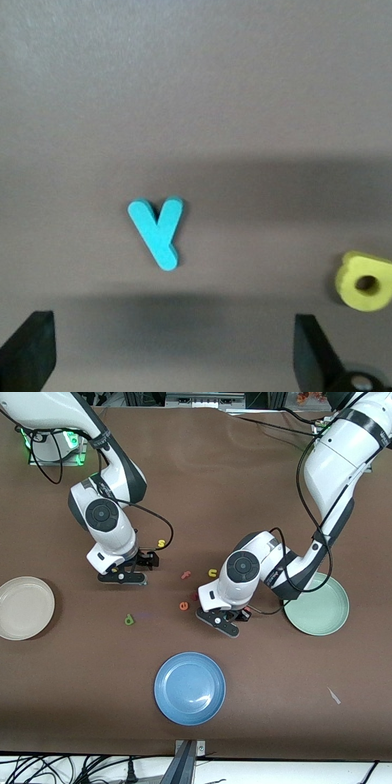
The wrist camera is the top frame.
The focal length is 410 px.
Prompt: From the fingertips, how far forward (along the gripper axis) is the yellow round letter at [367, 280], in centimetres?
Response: The yellow round letter at [367, 280]: 2.7cm.

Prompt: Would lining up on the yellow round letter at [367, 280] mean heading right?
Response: Yep.

